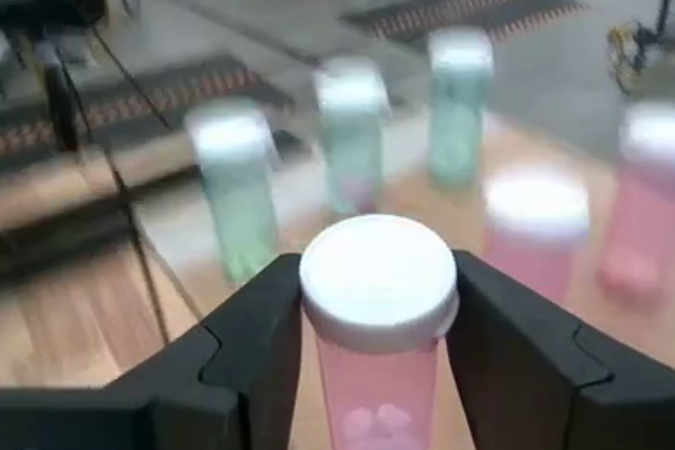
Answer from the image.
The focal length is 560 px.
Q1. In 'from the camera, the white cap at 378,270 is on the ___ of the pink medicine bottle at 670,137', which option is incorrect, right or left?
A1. Right.

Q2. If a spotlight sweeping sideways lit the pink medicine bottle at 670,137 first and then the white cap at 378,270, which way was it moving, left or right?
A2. Left.

